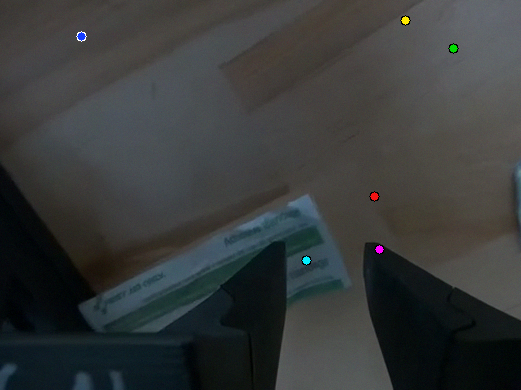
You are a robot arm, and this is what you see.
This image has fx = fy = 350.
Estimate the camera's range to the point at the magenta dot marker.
4 inches.

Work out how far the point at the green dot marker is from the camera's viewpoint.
4 inches.

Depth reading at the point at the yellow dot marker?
4 inches.

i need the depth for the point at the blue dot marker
4 inches.

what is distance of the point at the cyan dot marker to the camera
5 inches.

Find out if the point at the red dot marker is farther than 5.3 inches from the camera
No.

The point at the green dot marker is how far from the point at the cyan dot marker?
3 inches.

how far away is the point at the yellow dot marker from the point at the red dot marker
2 inches.

